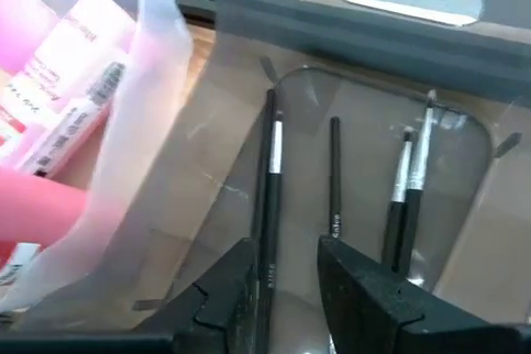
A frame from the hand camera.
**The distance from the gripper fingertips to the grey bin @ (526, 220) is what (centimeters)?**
12.1 centimeters.

